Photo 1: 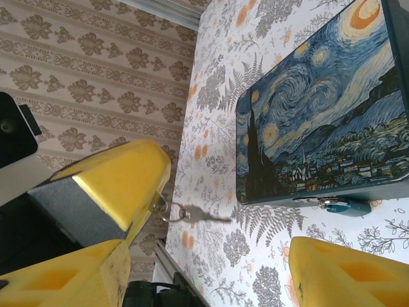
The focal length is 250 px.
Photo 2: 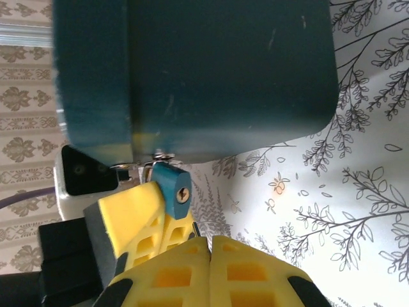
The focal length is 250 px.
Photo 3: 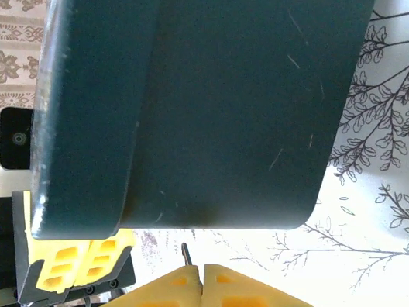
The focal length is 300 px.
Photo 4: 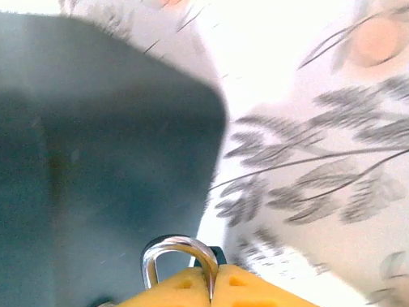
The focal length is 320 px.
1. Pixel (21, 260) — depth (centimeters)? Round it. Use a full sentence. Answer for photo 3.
The range from the camera to pixel (21, 260) is 14 cm.
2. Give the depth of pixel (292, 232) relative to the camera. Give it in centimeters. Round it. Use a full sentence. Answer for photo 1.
As far as I can tell, pixel (292, 232) is 29 cm from the camera.
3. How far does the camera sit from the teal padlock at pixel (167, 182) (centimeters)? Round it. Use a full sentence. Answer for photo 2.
The teal padlock at pixel (167, 182) sits 13 cm from the camera.
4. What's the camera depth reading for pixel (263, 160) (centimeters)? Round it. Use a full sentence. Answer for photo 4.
Pixel (263, 160) lies at roughly 10 cm from the camera.
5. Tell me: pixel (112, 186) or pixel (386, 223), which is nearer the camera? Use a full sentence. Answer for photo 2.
In the comparison between pixel (112, 186) and pixel (386, 223), the closer to the camera is pixel (386, 223).
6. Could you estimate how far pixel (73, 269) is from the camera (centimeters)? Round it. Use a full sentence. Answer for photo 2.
In camera coordinates, pixel (73, 269) has a depth of 16 cm.
